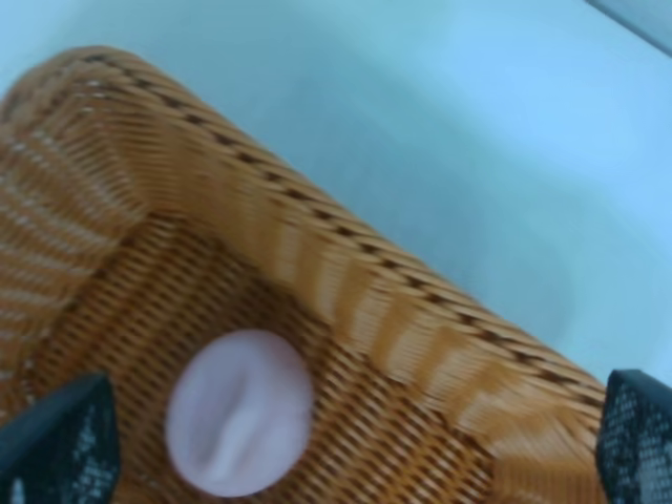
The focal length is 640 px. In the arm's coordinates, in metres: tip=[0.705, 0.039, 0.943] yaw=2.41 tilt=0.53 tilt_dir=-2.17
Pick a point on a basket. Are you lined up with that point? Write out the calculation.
Basket: at (316, 242)
Where the gripper would land: (359, 366)
Error right in the image ≈ -0.016 m
Error up in the image ≈ 0.051 m
Image right, in the arm's axes = (cos(yaw), sin(yaw)) = (cos(2.41), sin(2.41)) = (-0.744, 0.668)
Image up, in the arm's axes = (-sin(yaw), cos(yaw)) = (-0.668, -0.744)
Move = error right * image right + error up * image up = -0.016 * (-0.744, 0.668) + 0.051 * (-0.668, -0.744) = (-0.022, -0.049) m
New position = tip + move = (0.705, 0.039) + (-0.022, -0.049) = (0.683, -0.010) m
Length of the move = sqrt((-0.022)^2 + (-0.049)^2) = 0.054 m
Lined up (within 0.02 m)? 0.054 >= 0.02, so no
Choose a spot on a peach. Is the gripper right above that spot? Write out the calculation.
Peach: at (239, 425)
Where the gripper would land: (359, 366)
Error right in the image ≈ -0.051 m
Error up in the image ≈ -0.023 m
Image right, in the arm's axes = (cos(yaw), sin(yaw)) = (cos(2.41), sin(2.41)) = (-0.744, 0.668)
Image up, in the arm's axes = (-sin(yaw), cos(yaw)) = (-0.668, -0.744)
Move = error right * image right + error up * image up = -0.051 * (-0.744, 0.668) + (-0.023) * (-0.668, -0.744) = (0.053, -0.017) m
New position = tip + move = (0.705, 0.039) + (0.053, -0.017) = (0.758, 0.022) m
Length of the move = sqrt(0.053^2 + (-0.017)^2) = 0.056 m
Lined up (within 0.02 m)? 0.056 >= 0.02, so no
